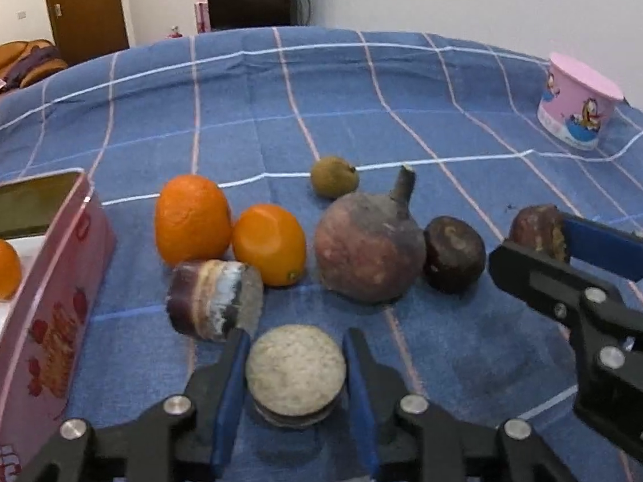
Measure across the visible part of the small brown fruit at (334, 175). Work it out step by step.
Real size ≈ 2.8 cm
Opposite edges: (311, 185), (354, 167)
Size in pixels = √((354 - 311)² + (185 - 167)²) = 47 px
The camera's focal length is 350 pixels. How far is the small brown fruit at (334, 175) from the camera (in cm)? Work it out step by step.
Distance = focal length · real size / size in pixels = 350 · 2.8 / 47 = 20.9 cm
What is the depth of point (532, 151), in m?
0.254
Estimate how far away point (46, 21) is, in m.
2.458
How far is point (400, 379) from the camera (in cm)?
9.0
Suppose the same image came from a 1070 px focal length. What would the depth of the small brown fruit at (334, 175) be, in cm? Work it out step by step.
Distance = focal length · real size / size in pixels = 1070 · 2.8 / 47 = 63.7 cm
